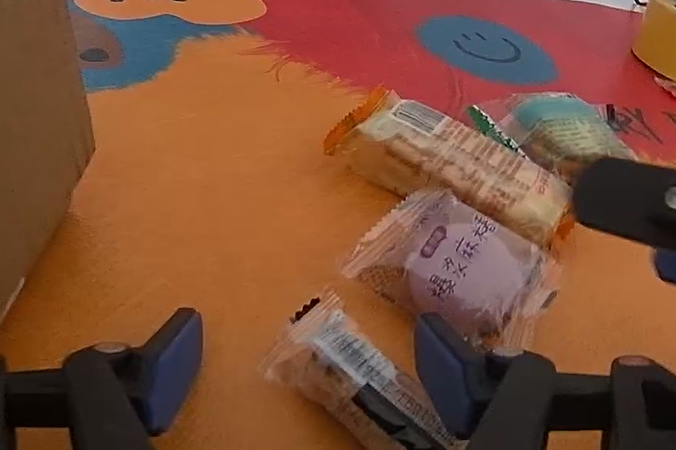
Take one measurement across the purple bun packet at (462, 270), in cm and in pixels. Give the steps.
True size ≈ 6.2 cm
Opposite edges: (376, 223), (541, 313)
Size in pixels = sqrt((541 - 376)^2 + (313 - 223)^2) = 188 px
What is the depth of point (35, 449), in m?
0.127
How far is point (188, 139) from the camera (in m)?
0.236
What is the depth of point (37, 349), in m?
0.153
